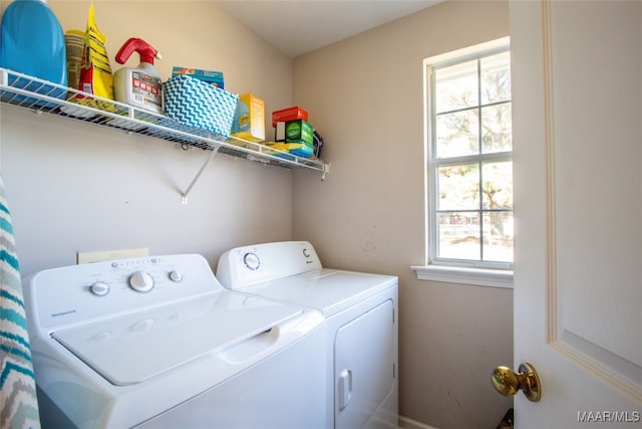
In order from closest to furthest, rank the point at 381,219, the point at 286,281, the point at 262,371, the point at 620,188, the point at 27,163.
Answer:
1. the point at 620,188
2. the point at 262,371
3. the point at 27,163
4. the point at 286,281
5. the point at 381,219

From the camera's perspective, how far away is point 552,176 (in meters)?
0.53

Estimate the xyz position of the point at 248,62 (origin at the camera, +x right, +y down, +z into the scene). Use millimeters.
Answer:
(-493, -1027, 1917)

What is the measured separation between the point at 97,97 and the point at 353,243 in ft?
5.07

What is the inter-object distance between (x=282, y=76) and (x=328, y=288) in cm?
170

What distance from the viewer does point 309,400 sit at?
2.99 ft

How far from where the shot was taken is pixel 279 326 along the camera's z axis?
0.86 metres

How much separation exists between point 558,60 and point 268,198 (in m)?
1.75

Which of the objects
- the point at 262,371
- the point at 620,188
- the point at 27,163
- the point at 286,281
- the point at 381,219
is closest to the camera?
the point at 620,188

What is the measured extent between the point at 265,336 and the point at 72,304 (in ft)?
2.03

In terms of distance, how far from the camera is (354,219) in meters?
1.98

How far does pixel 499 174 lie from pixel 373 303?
1.03m

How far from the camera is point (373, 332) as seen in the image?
1.40 metres

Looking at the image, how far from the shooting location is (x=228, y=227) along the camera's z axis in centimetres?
176

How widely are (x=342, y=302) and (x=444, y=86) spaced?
1.51 metres

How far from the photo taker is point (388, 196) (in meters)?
1.85

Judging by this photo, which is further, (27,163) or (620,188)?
(27,163)

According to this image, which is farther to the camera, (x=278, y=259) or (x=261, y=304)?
(x=278, y=259)

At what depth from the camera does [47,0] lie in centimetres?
108

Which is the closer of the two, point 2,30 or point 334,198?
point 2,30

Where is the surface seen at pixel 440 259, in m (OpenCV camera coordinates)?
(0.74, 0.28, 1.75)

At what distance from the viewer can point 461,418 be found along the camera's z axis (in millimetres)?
1611

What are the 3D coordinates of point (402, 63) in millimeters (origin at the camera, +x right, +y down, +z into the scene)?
(524, -964, 1811)
